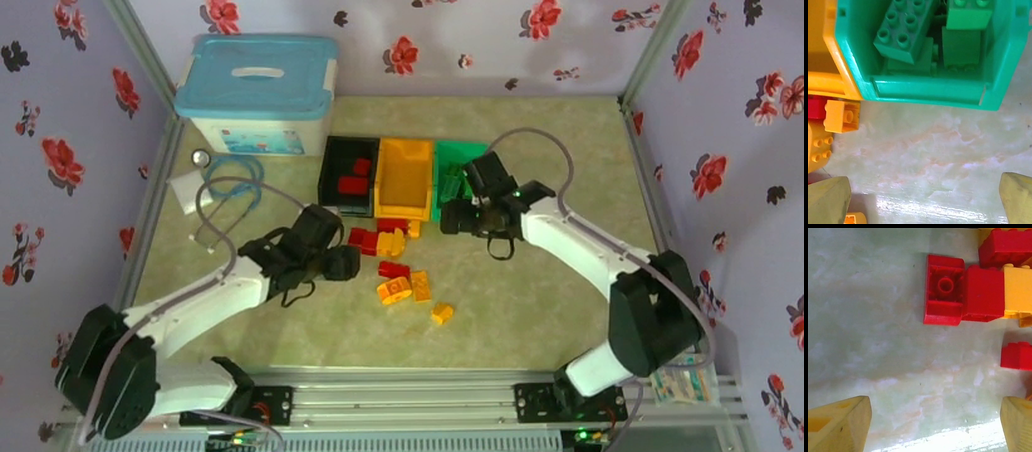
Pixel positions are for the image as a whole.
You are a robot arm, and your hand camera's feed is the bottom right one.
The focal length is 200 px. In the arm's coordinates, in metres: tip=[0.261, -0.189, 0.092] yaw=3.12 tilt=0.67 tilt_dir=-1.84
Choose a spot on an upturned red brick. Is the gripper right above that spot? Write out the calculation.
Upturned red brick: pixel (945, 289)
Spot straight below the gripper: (919, 378)
Error right in the picture ≈ 0.018 m
Error up in the picture ≈ 0.075 m
Picture right, in the arm's axes = (cos(yaw), sin(yaw)) = (cos(3.12), sin(3.12)) = (-1.000, 0.022)
Picture up, in the arm's axes = (-sin(yaw), cos(yaw)) = (-0.022, -1.000)
Move = error right · picture right + error up · picture up = 0.018 · (-1.000, 0.022) + 0.075 · (-0.022, -1.000) = (-0.020, -0.075) m
Goal = tip + move = (0.261, -0.189) + (-0.020, -0.075) = (0.241, -0.264) m
Length of the move = √((-0.020)² + (-0.075)²) = 0.078 m
Lined up (within 0.02 m)? 0.078 ≥ 0.02, so no
